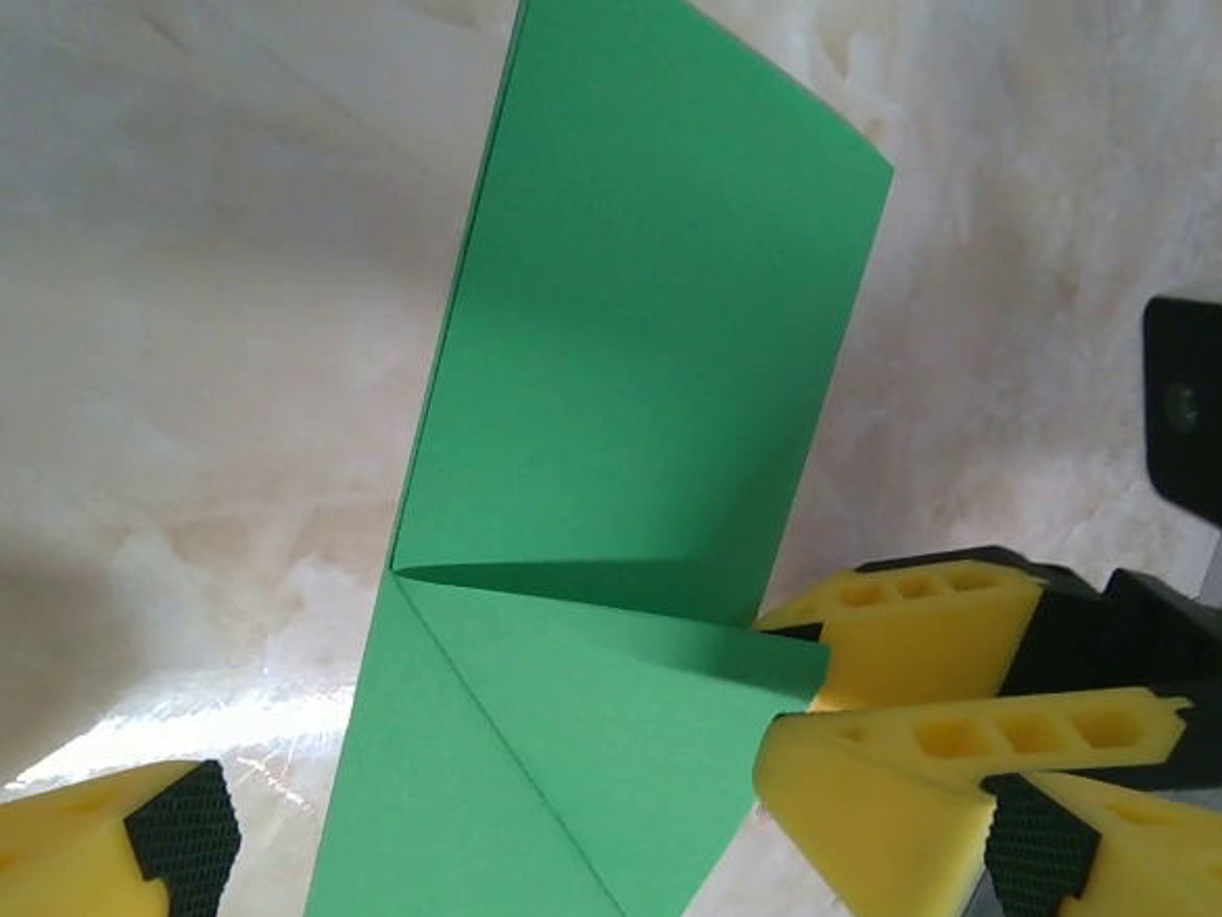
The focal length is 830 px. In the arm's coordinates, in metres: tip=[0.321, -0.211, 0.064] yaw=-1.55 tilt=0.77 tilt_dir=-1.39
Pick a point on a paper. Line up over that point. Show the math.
Paper: pixel (640, 356)
Where the gripper would land: (388, 648)
Error right in the image ≈ 0.053 m
Error up in the image ≈ 0.040 m
Image right, in the arm's axes = (cos(yaw), sin(yaw)) = (cos(-1.55), sin(-1.55)) = (0.021, -1.000)
Image up, in the arm's axes = (-sin(yaw), cos(yaw)) = (1.000, 0.021)
Move = error right × image right + error up × image up = 0.053 × (0.021, -1.000) + 0.040 × (1.000, 0.021) = (0.041, -0.052) m
Goal = tip + move = (0.321, -0.211) + (0.041, -0.052) = (0.362, -0.263) m
Distance to move = √(0.041² + (-0.052)²) = 0.066 m
Lined up before moving (within 0.02 m)? 0.066 ≥ 0.02, so no
